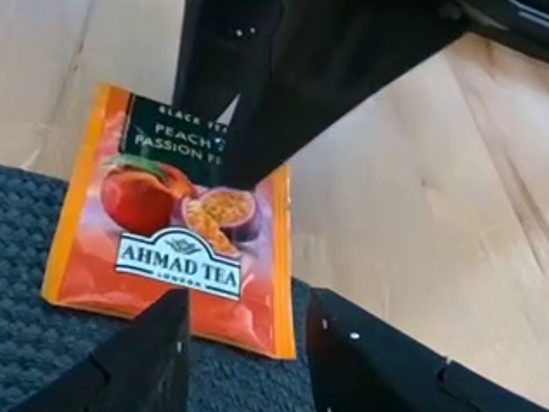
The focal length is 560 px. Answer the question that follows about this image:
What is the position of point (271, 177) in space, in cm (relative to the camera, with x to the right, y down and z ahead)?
(-0.2, -0.9, 18.2)

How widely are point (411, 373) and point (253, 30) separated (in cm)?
13.6

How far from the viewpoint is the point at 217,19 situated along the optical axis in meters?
0.176

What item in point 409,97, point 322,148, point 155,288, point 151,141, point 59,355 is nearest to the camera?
point 59,355

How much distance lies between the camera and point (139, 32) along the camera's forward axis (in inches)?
8.36

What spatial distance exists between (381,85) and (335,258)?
2.23 inches

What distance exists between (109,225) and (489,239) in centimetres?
15.1

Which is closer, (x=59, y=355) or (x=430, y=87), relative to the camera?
(x=59, y=355)

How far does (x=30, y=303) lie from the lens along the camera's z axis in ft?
0.398

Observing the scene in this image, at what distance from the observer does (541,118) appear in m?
0.327

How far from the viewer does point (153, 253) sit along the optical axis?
0.474ft

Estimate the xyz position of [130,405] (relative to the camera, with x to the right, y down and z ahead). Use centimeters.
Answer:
(-1.6, 2.2, 6.0)

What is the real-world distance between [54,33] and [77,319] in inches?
4.48

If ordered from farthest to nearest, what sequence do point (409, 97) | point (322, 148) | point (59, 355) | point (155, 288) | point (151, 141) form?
point (409, 97) → point (322, 148) → point (151, 141) → point (155, 288) → point (59, 355)

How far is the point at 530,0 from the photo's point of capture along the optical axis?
1.333 ft

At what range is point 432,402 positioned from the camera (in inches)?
2.65

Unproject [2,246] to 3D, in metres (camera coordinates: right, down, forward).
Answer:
(-0.065, 0.010, 0.127)

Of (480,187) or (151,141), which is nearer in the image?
(151,141)

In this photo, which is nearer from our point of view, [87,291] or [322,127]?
[87,291]

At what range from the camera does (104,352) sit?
0.240 feet

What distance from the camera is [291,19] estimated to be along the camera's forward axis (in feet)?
0.449

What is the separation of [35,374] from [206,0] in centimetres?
11.9

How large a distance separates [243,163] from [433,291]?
8.0 centimetres
